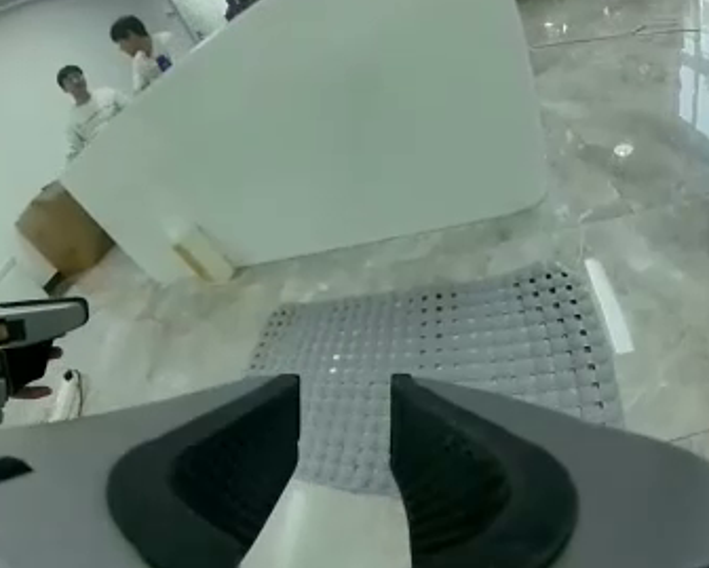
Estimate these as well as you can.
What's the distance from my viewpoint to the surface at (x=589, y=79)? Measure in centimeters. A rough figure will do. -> The camera is 78 cm from the surface at (x=589, y=79).
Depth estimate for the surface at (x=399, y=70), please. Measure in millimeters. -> 434 mm.
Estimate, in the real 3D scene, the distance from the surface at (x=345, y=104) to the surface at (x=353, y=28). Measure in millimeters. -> The distance is about 133 mm.
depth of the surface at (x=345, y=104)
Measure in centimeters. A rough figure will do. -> Approximately 50 cm.
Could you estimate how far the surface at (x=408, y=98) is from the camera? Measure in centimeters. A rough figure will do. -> Its depth is about 47 cm.
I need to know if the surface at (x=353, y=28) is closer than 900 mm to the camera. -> Yes
